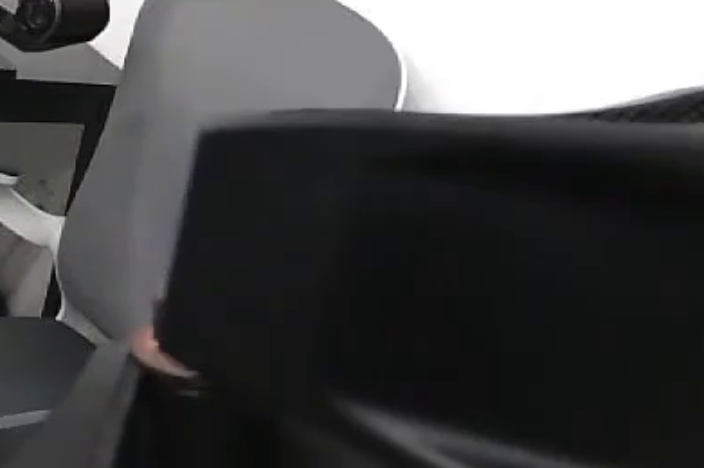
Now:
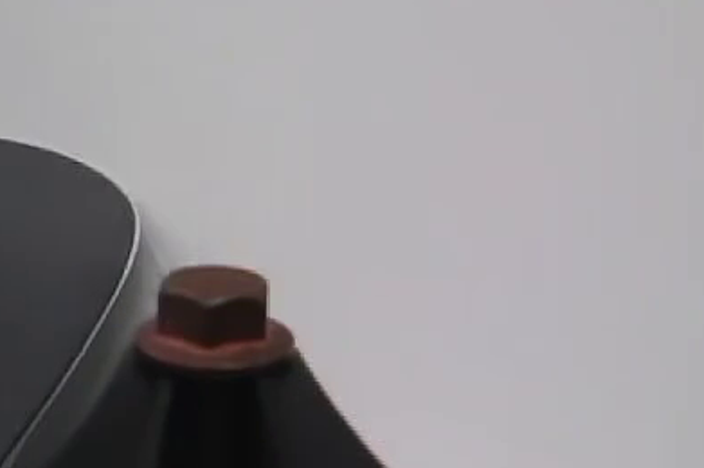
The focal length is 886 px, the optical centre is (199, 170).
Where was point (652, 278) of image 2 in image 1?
out of view
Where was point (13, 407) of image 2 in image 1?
hidden
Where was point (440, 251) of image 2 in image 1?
out of view
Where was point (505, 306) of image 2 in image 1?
out of view
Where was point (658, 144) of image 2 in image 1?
out of view
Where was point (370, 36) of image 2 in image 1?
out of view
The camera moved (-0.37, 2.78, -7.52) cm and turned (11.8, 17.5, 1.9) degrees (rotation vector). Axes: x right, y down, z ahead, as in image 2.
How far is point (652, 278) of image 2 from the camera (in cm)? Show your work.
In image 1: out of view, so can't triangulate
Estimated depth ≈ 70.2 cm
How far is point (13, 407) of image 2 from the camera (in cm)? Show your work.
In image 1: hidden, so can't triangulate
Estimated depth ≈ 93.0 cm
